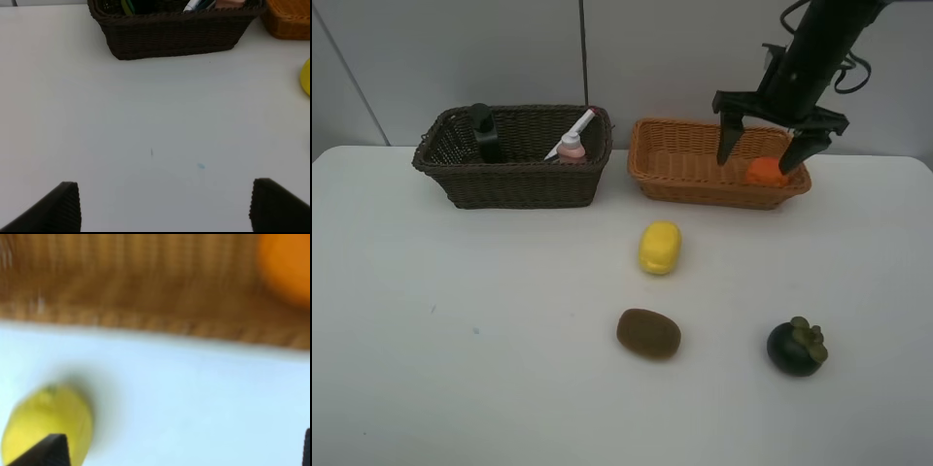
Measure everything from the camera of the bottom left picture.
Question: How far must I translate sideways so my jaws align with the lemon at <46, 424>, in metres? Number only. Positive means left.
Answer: 0.100

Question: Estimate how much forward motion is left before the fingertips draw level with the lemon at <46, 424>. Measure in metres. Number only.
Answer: 0.116

